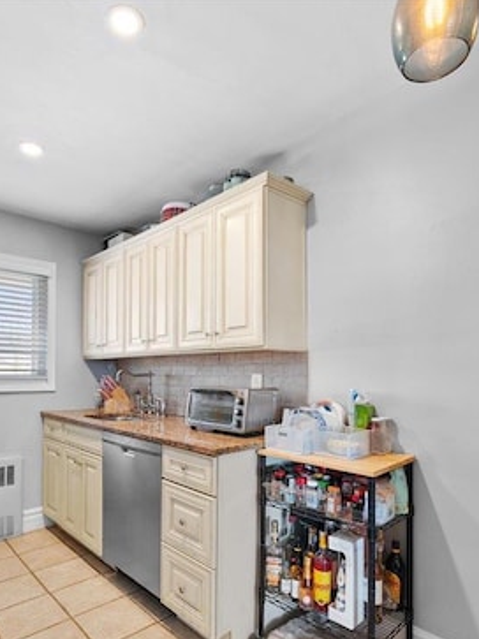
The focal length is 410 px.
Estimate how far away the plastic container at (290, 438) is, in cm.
189.7
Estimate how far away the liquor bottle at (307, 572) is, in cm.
181.9
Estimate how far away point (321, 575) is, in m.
1.753
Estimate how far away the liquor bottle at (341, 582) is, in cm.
172.0
